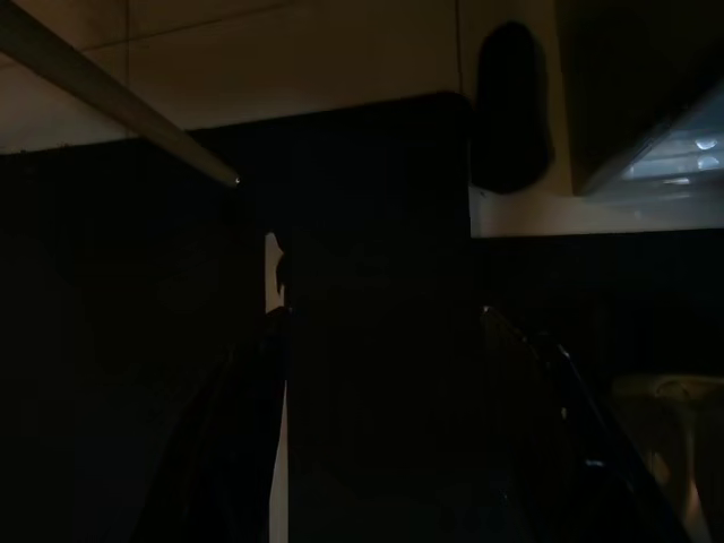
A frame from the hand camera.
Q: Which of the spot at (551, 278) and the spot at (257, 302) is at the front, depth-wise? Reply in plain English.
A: Depth-wise, of the spot at (551, 278) and the spot at (257, 302), the nearer is the spot at (551, 278).
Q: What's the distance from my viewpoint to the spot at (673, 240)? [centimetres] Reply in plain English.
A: The spot at (673, 240) has a depth from the camera of 55.4 cm.
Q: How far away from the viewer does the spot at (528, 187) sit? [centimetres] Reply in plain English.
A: The spot at (528, 187) lies at roughly 60.1 cm from the camera.
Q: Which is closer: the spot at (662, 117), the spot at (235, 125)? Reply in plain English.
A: Between the spot at (662, 117) and the spot at (235, 125), the one that comes first in depth is the spot at (662, 117).
